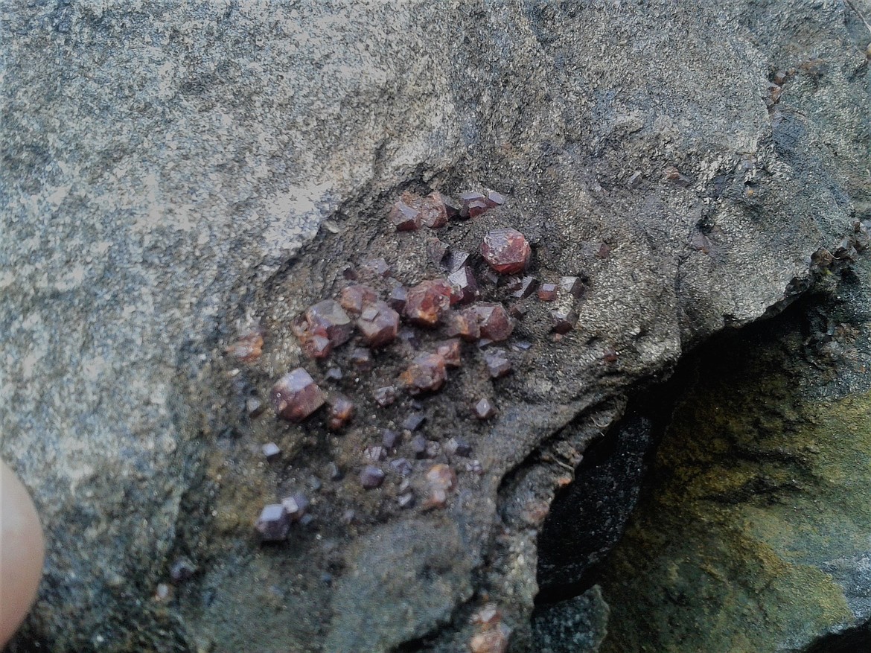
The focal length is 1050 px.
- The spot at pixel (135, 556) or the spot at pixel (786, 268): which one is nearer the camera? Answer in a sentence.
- It's the spot at pixel (135, 556).
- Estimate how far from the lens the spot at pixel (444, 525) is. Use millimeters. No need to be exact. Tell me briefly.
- Estimated at 159 millimeters.
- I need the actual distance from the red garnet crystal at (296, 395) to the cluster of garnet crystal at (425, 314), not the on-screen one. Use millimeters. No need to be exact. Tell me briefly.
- About 25 millimeters apart.
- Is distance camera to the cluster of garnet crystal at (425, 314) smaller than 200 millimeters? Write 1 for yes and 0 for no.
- 1
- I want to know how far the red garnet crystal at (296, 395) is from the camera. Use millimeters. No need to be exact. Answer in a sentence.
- The red garnet crystal at (296, 395) sits about 161 millimeters away.
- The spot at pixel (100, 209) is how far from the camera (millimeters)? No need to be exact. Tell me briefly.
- Maybe 169 millimeters.
